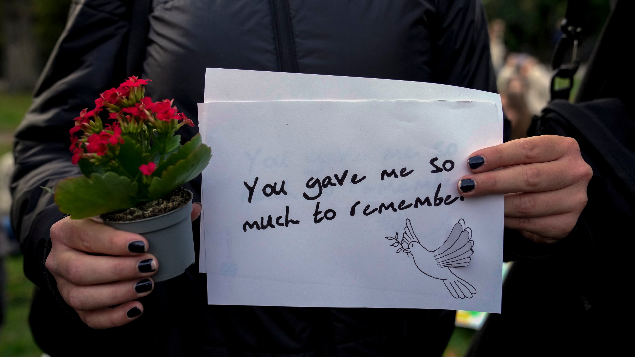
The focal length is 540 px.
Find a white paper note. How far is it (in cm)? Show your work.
Position in the image: (321, 91)
Edge pixels: (206, 101), (498, 96)
Size in pixels = √((498 − 206)² + (101 − 96)²) = 292 px
Physical size ≈ 21.8 cm
Depth = focal length × physical size ÷ size in pixels = 540 × 21.8 ÷ 292 = 40.3 cm
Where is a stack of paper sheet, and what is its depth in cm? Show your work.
Position in the image: (346, 193)
Edge pixels: (206, 167), (501, 221)
Size in pixels = √((501 − 206)² + (221 − 167)²) = 300 px
Physical size ≈ 22.9 cm
Depth = focal length × physical size ÷ size in pixels = 540 × 22.9 ÷ 300 = 41.2 cm
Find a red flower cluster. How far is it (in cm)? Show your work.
Position in the image: (124, 118)
Edge pixels: (70, 139), (171, 100)
Size in pixels = √((171 − 70)² + (139 − 100)²) = 108 px
Physical size ≈ 6.6 cm
Depth = focal length × physical size ÷ size in pixels = 540 × 6.6 ÷ 108 = 33.0 cm
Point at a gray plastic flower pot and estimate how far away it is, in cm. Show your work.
Position in the image: (166, 239)
Edge pixels: (147, 218), (189, 265)
Size in pixels = √((189 − 147)² + (265 − 218)²) = 63 px
Physical size ≈ 4.2 cm
Depth = focal length × physical size ÷ size in pixels = 540 × 4.2 ÷ 63 = 36.0 cm
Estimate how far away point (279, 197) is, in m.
0.414
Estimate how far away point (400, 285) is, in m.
0.427
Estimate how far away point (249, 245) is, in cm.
41.9
